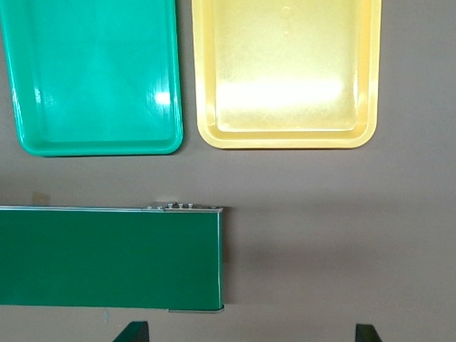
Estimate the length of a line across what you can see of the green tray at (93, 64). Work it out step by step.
Actual size ~ 24.8 cm
Opposite edges: (8, 70), (177, 67)
Size in the image = sqrt((177 - 8)**2 + (70 - 67)**2) = 169 px
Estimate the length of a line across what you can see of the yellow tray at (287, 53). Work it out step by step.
Actual size ~ 26.2 cm
Opposite edges: (195, 66), (378, 66)
Size in the image = 378 - 195 = 183 px
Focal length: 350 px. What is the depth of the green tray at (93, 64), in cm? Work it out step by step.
Depth = focal length * actual size / size in the image = 350 * 24.8 / 169 = 51.4 cm
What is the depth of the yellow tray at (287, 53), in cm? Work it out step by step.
Depth = focal length * actual size / size in the image = 350 * 26.2 / 183 = 50.1 cm
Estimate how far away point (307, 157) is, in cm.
54.9
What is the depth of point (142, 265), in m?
0.515
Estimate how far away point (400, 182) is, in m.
0.554
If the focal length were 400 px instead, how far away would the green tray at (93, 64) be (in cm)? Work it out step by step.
Depth = focal length * actual size / size in the image = 400 * 24.8 / 169 = 58.7 cm
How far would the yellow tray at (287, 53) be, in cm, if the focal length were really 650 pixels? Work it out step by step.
Depth = focal length * actual size / size in the image = 650 * 26.2 / 183 = 93.1 cm
